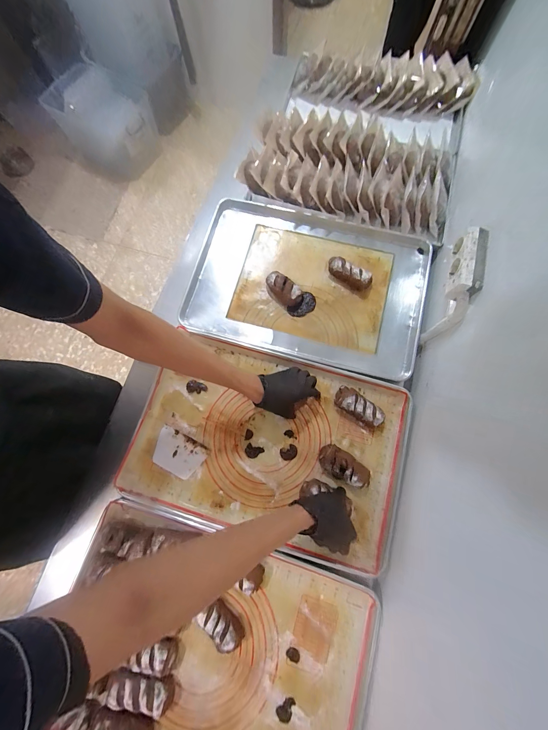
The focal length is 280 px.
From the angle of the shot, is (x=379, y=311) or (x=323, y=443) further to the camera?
(x=379, y=311)

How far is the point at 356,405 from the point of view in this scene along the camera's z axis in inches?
24.97

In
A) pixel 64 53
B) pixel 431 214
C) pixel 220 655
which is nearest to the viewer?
pixel 220 655

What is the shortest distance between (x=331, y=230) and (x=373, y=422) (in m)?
0.52

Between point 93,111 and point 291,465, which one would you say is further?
point 93,111

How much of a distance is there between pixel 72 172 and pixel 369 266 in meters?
1.91

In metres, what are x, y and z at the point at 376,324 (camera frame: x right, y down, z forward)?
(0.267, -0.107, 0.729)

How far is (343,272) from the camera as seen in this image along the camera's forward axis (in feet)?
2.36

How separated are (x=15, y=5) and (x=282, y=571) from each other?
257.8 centimetres

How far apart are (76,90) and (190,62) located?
0.62 m

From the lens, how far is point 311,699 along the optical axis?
537 millimetres

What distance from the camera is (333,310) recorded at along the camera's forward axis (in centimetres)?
73.4

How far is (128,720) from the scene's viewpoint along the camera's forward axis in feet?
1.70

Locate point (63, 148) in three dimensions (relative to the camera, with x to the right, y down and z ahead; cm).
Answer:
(-120.7, -124.0, 157.0)

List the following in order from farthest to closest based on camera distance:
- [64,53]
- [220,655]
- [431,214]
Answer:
[64,53] → [431,214] → [220,655]

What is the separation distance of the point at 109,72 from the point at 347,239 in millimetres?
1712

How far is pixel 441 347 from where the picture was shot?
0.82m

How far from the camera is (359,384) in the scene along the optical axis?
674mm

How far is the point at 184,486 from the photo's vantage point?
65.0cm

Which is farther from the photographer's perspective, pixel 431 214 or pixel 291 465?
pixel 431 214

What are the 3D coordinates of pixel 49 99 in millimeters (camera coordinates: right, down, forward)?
(-1169, -1383, 1419)

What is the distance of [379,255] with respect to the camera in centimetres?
75.7

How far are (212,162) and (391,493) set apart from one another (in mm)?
2049
